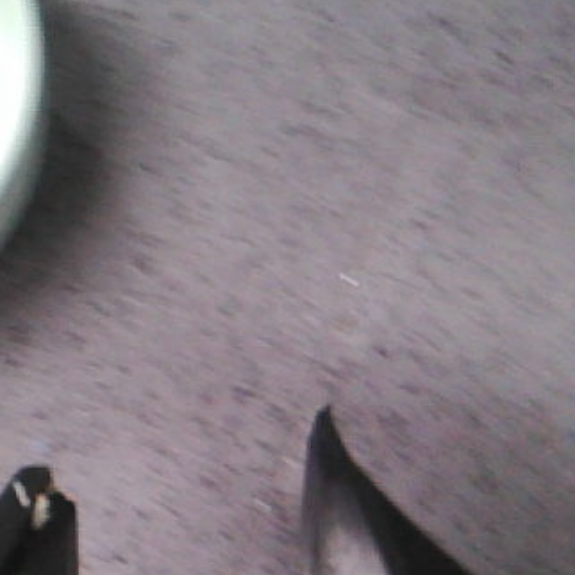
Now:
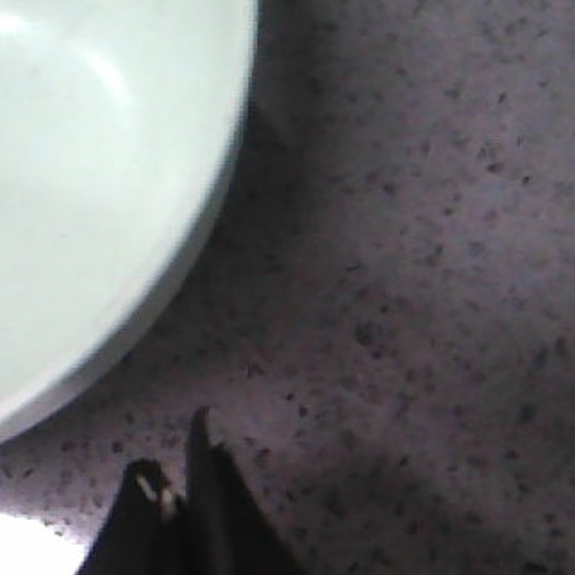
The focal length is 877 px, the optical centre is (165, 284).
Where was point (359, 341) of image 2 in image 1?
[134, 265]
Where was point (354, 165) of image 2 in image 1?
[127, 155]
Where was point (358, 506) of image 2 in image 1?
[136, 364]
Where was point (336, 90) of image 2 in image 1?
[114, 108]
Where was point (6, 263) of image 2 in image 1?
out of view
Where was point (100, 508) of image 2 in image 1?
out of view
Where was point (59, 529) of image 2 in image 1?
out of view
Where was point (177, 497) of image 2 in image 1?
on the gripper
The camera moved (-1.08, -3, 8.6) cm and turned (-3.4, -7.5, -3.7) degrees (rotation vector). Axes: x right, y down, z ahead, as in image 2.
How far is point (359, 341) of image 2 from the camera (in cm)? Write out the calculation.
Same point in image 1: (134, 265)
Lens distortion: small
With the camera's turn undone = (134, 265) rotated by (3.4, 7.5, 3.7) degrees = (252, 214)
Parallax in y = 214 - 341 = -127 px
Pixels from centre = 214 - 284 = -70 px
Depth = (focal length * move down - pixels from centre * move ahead) / parallax = (877 * (-3) - (-70) * 8.6) / (-127) = (-2631 - (-602)) / (-127) = -2029 / (-127) = 16.0 cm
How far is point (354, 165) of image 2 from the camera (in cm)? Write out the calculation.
Same point in image 1: (127, 155)
Lens distortion: small
With the camera's turn undone = (127, 155) rotated by (3.4, 7.5, 3.7) degrees = (252, 102)
Parallax in x = 252 - 354 = -102 px
Pixels from centre = 252 - 165 = 87 px
Depth = (focal length * move right - pixels from centre * move ahead) / parallax = (877 * (-1.08) - 87 * 8.6) / (-102) = (-947.16 - 748.2) / (-102) = -1695.36 / (-102) = 16.6 cm
